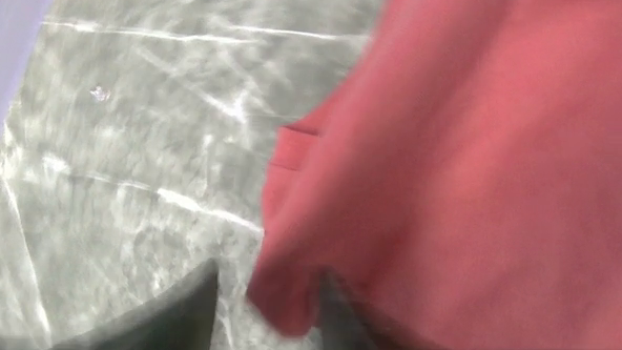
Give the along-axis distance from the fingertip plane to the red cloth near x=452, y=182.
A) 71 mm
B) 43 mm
B) 43 mm
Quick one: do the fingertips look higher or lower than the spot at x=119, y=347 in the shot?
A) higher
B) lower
A) higher
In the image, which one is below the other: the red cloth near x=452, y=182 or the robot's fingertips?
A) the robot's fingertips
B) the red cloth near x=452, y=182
A) the robot's fingertips
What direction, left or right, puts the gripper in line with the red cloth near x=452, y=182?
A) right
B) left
A) right
